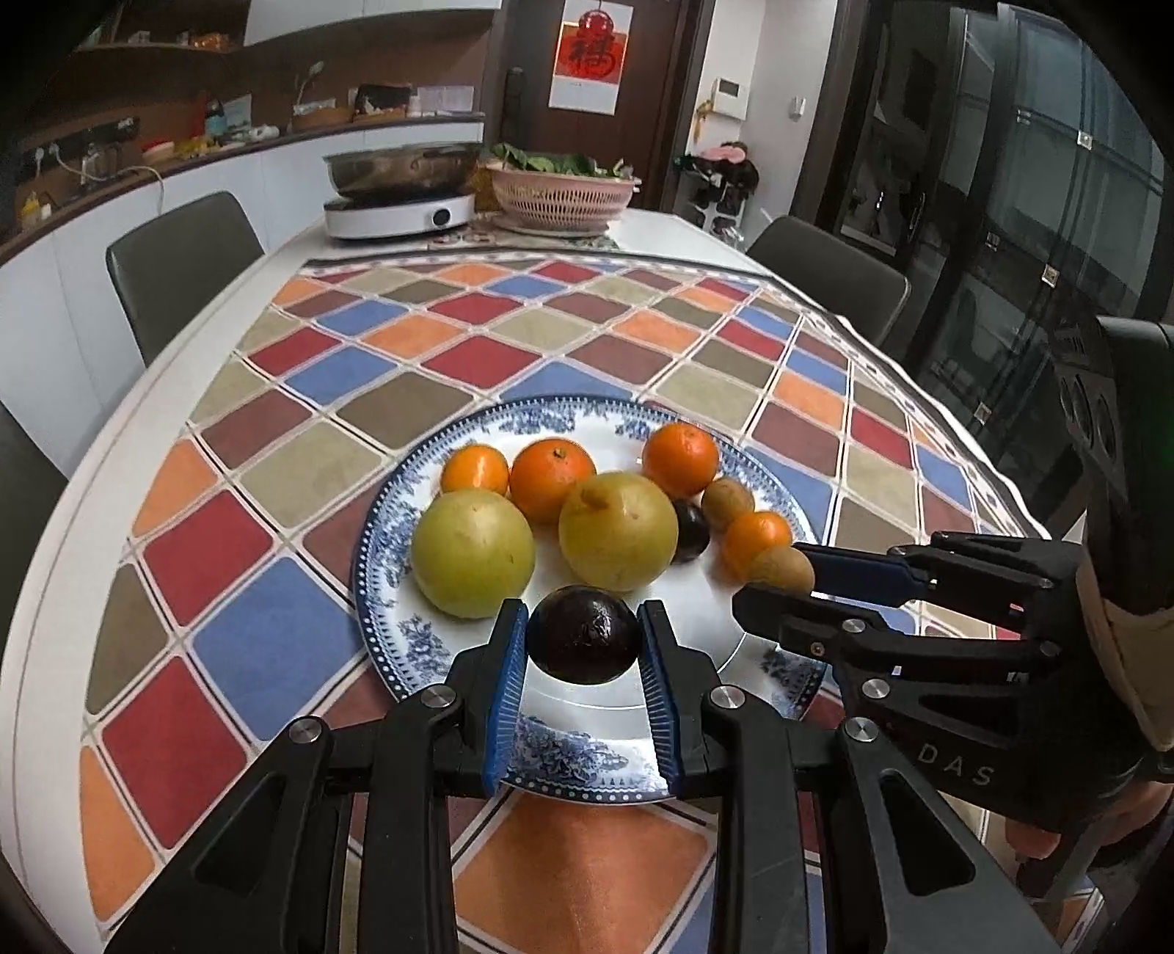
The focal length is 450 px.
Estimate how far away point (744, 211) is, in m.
1.734
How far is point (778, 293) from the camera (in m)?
0.589
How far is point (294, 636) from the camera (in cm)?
15.3
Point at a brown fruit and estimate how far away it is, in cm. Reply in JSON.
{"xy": [723, 501], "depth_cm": 20.8}
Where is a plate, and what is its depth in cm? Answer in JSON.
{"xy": [585, 740], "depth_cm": 13.8}
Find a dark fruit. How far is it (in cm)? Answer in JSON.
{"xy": [585, 637], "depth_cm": 10.2}
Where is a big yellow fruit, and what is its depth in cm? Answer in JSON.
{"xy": [470, 541], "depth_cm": 15.2}
